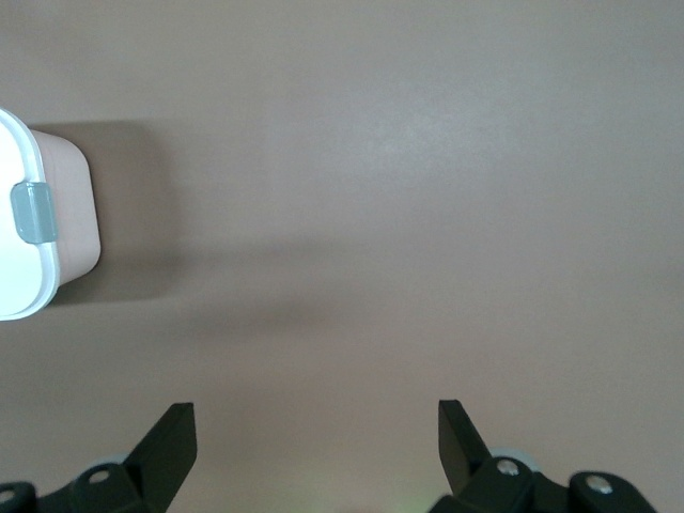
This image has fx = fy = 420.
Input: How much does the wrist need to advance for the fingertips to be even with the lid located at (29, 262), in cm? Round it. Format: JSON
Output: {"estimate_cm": 29}
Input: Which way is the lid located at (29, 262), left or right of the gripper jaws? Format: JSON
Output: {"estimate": "left"}
